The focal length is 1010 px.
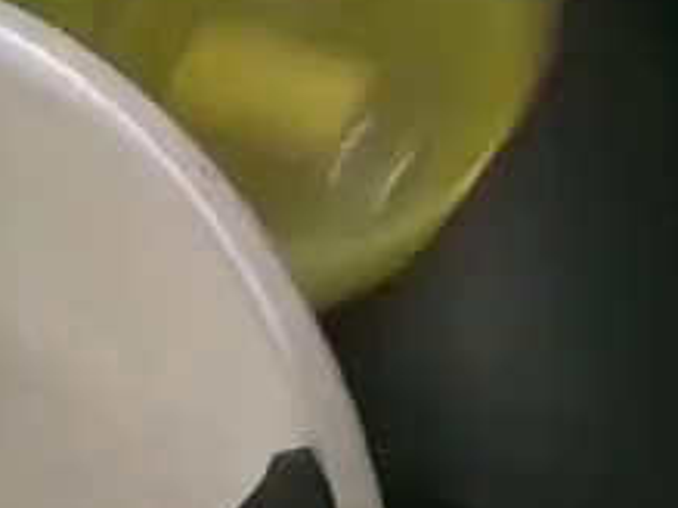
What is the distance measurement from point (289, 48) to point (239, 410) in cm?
15.3

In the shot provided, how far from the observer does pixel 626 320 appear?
24.2cm

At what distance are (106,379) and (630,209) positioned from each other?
0.156 m

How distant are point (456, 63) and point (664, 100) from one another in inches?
1.99

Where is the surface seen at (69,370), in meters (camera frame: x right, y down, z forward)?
(-0.036, 0.016, 0.131)

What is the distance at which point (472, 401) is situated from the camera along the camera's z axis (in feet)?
0.788

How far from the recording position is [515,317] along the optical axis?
243mm

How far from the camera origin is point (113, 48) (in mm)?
250

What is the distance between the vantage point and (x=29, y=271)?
0.417 ft

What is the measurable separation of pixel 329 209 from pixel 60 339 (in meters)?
0.122

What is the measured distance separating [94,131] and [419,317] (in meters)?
0.148

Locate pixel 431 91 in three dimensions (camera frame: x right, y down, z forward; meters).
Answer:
(0.022, -0.039, 0.249)

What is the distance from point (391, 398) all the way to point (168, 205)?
144mm

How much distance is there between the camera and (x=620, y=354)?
241 mm

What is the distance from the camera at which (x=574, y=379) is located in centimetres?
24.0

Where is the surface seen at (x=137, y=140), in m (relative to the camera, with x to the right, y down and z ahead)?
(-0.021, -0.011, 0.102)

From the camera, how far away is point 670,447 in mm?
237

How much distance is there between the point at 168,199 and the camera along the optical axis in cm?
10.4
